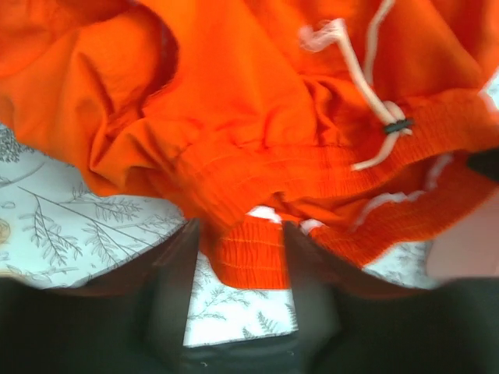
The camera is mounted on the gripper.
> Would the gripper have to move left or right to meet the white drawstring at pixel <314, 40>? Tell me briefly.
Hmm, right.
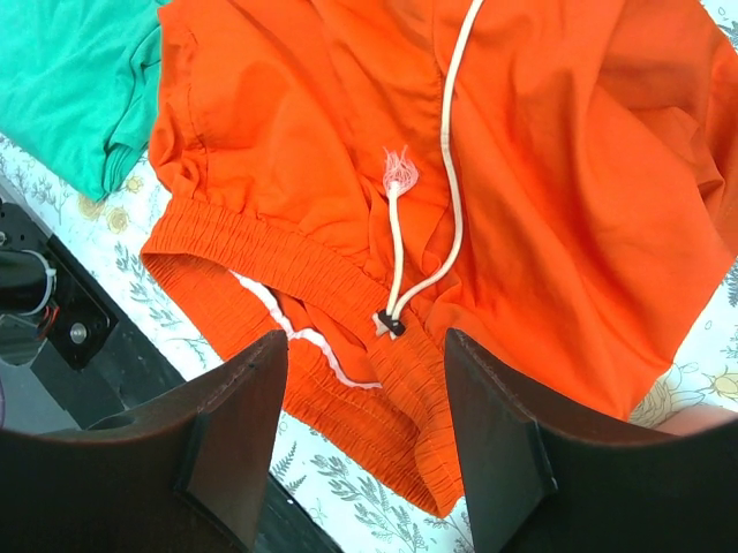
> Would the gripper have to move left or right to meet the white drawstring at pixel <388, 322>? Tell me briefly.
Hmm, right.
